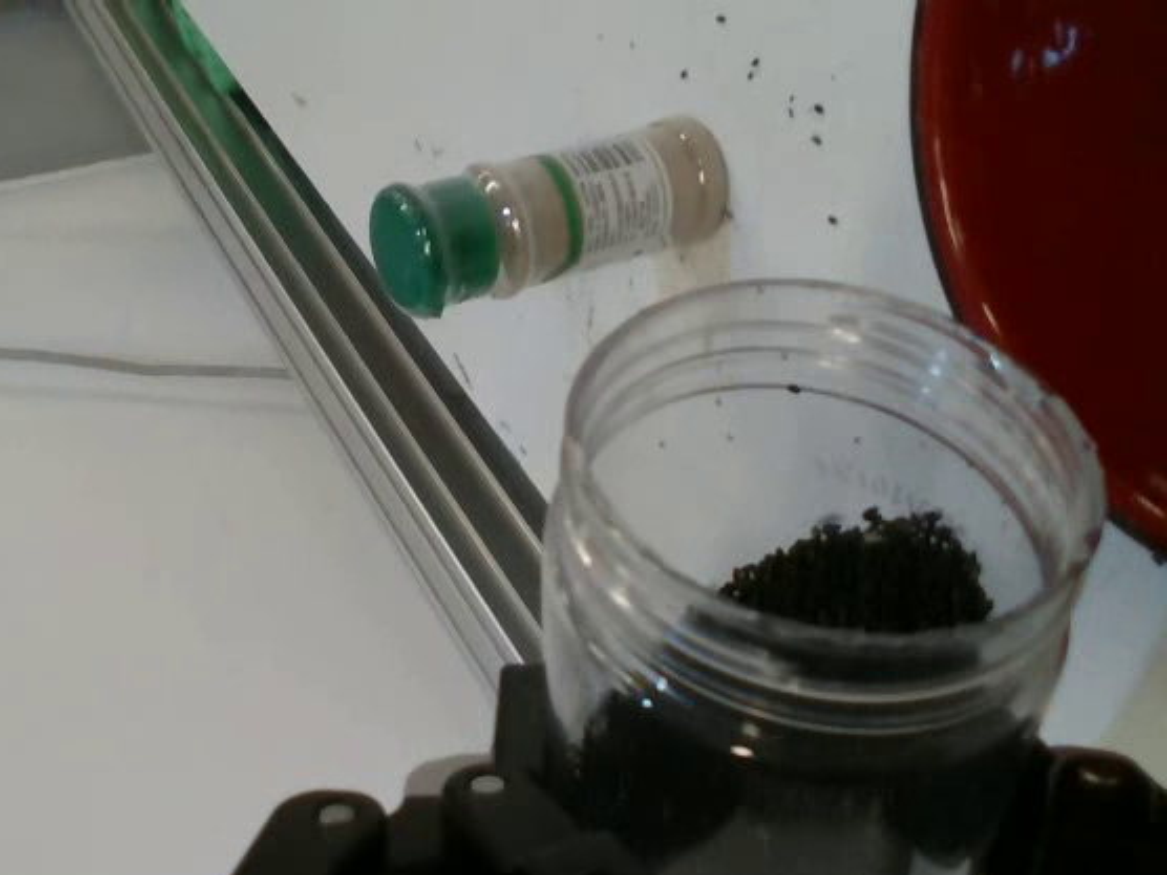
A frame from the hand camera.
If this image were mirrored left-to-right, would the jar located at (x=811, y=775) then be to the right or left of the spice bottle located at (x=498, y=229)?
Left

If the wrist rolled 180 degrees so the camera is upside down, would the jar show up to the right or left of the spice bottle located at (x=498, y=229)?
Left

Under the convention that brightness falls off with distance from the lens in a depth image, which object shows up more dimly, the jar or the spice bottle located at (x=498, y=229)?
The spice bottle

